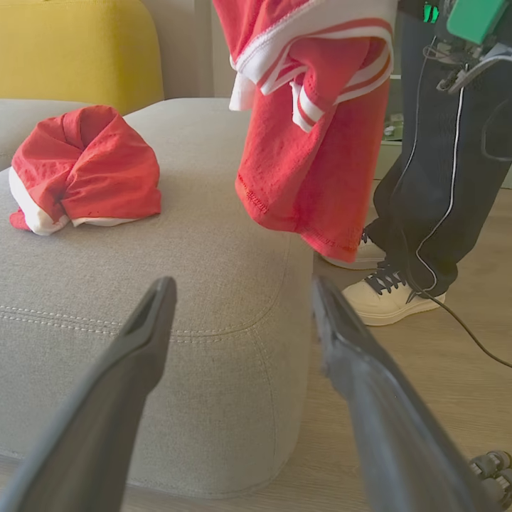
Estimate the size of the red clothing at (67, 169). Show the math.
Actual size ~ 17.2 cm
Endpoints: (9, 178), (155, 158)
Size in pixels = sqrt((155 - 9)**2 + (178 - 158)**2) = 147 px
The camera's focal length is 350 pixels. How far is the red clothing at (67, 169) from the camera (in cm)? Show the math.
Distance from the camera = focal length * actual size / size in pixels = 350 * 17.2 / 147 = 41.0 cm
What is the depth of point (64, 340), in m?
0.315
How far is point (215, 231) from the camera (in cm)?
40.1
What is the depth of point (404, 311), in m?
0.827
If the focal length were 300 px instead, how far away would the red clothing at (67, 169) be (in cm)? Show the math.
Distance from the camera = focal length * actual size / size in pixels = 300 * 17.2 / 147 = 35.1 cm
